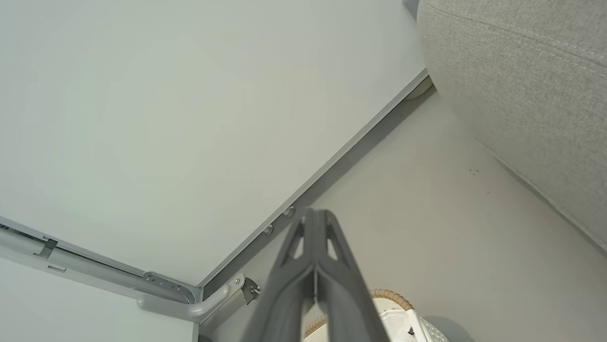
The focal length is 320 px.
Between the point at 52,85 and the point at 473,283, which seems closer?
the point at 473,283

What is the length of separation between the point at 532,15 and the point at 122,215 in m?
0.866

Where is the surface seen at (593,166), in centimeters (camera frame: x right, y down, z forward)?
(19.7, -0.3, 21.4)

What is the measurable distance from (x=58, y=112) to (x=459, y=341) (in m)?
0.824

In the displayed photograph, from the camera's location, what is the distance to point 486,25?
0.916ft

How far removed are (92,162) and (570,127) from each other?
0.813 meters

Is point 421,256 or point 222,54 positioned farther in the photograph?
point 222,54

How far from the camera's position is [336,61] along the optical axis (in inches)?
26.81

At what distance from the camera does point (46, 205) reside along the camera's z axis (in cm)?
74.2

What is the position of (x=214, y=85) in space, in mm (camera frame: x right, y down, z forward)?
(-180, -173, 666)

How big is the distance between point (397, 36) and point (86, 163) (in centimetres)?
72.2

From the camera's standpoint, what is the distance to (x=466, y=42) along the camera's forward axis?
1.015ft

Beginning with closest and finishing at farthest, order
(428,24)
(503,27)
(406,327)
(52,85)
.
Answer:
(503,27)
(428,24)
(406,327)
(52,85)

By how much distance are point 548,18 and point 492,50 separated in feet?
0.174

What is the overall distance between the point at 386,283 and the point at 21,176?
0.808 meters

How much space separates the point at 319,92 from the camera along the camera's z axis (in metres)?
0.713

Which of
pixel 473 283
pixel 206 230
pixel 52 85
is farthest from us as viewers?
pixel 206 230

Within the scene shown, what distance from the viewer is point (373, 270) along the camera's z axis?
0.631m

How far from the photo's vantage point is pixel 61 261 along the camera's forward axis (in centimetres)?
77.6

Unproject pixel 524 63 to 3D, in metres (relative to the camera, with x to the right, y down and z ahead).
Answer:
(0.167, -0.081, 0.244)

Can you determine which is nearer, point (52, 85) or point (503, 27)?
point (503, 27)

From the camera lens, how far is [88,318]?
27.11 inches

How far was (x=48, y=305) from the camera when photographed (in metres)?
0.651
